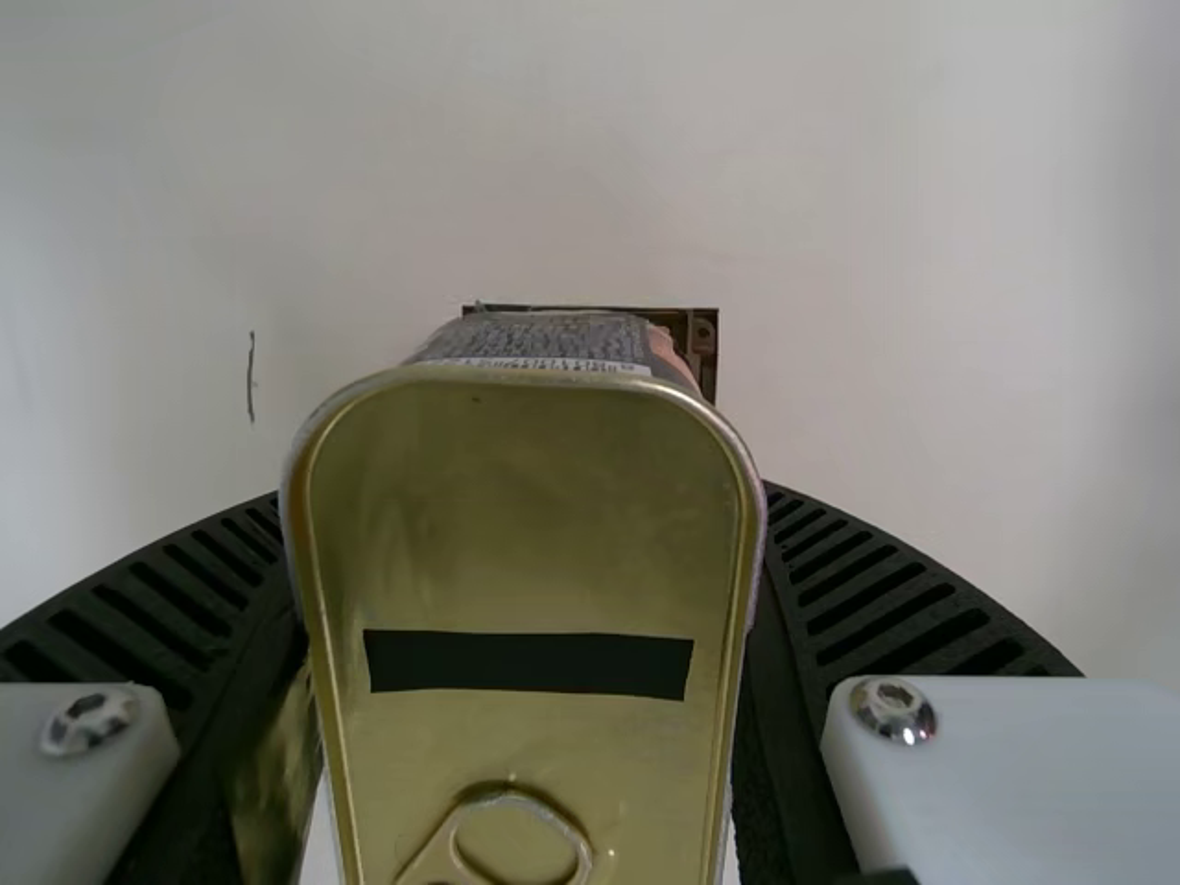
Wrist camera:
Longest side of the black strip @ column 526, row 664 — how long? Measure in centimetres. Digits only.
4.2
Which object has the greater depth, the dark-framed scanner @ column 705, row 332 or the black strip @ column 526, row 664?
dark-framed scanner
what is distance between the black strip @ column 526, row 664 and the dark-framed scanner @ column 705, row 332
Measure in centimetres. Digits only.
9.0
